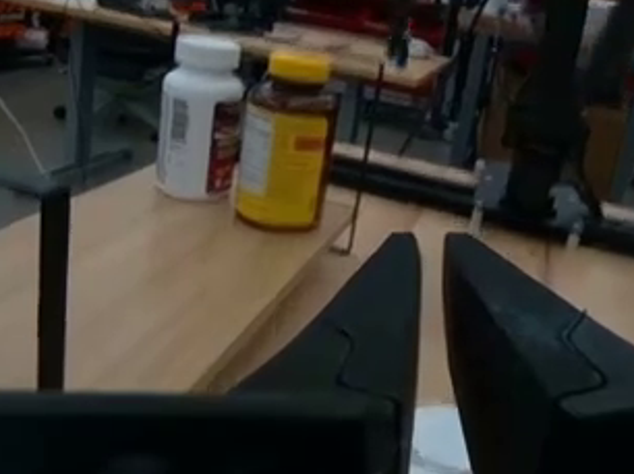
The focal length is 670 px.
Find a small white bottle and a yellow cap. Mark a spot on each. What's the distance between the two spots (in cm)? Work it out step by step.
Small white bottle: pixel (202, 85), depth ≈ 53.0 cm
Yellow cap: pixel (299, 67), depth ≈ 50.4 cm
Difference in the image plane ≈ 8.1 cm
Depth difference = 53.0 − 50.4 = 2.6 cm
Distance = √(difference in the image plane² + depth difference²) = √(8.1² + 2.6²) = 8.5 cm
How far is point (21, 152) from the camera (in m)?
3.05
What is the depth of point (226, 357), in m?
0.37
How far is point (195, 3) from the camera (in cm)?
305.9
